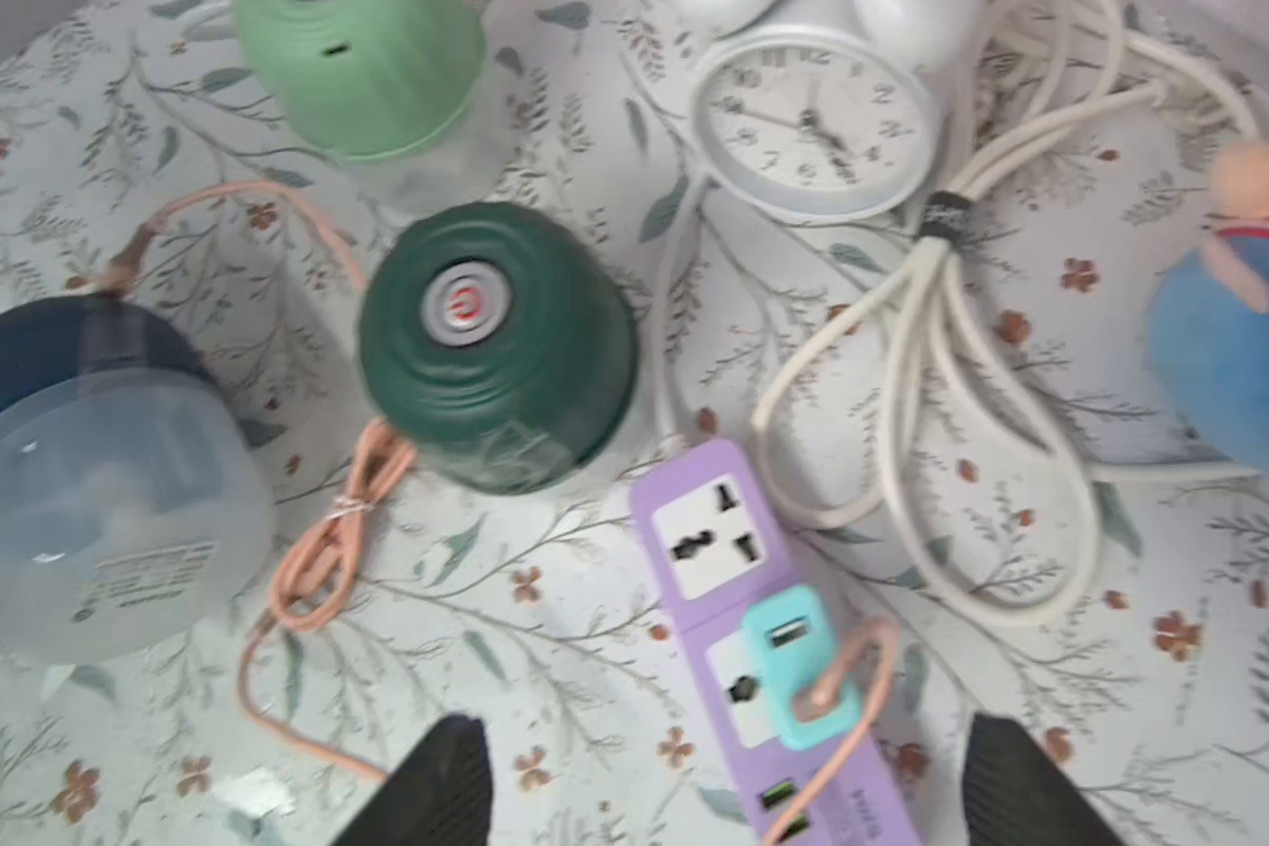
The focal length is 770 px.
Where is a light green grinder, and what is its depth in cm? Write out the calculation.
Pixel: (358, 24)
Edges: (289, 124), (464, 0)
Apparent size = √((464 − 289)² + (124 − 0)²) = 214 px
Physical size ≈ 8.3 cm
Depth = focal length × physical size / apparent size = 770 × 8.3 / 214 = 29.9 cm
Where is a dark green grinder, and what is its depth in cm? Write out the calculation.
Pixel: (496, 330)
Edges: (402, 234), (593, 461)
Apparent size = √((593 − 402)² + (461 − 234)²) = 297 px
Physical size ≈ 9.2 cm
Depth = focal length × physical size / apparent size = 770 × 9.2 / 297 = 23.9 cm
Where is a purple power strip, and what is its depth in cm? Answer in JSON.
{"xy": [702, 511], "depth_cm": 29.0}
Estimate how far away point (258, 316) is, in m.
0.368
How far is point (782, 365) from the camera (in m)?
0.341
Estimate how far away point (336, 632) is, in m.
0.314
